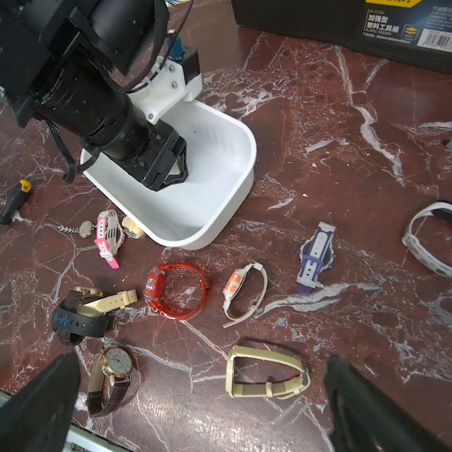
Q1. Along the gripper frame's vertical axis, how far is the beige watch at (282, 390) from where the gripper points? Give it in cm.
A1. down by 16.0 centimetres

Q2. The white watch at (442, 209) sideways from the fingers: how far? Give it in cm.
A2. right by 23.8 centimetres

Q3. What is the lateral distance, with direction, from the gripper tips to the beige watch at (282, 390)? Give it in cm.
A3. right by 8.2 centimetres

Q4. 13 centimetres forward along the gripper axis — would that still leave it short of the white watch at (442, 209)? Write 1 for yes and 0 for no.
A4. 1

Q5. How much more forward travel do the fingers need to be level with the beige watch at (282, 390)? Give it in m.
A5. roughly 0.092 metres

